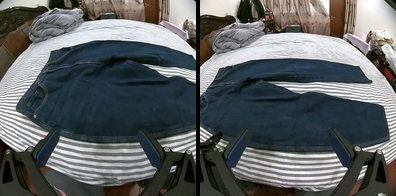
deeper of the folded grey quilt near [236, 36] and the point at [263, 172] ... the folded grey quilt near [236, 36]
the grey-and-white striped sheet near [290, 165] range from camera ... 17.1 centimeters
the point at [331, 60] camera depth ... 52.8 centimeters
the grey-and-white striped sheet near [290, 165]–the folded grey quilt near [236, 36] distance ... 114.4 centimeters
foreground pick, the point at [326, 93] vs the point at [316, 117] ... the point at [316, 117]
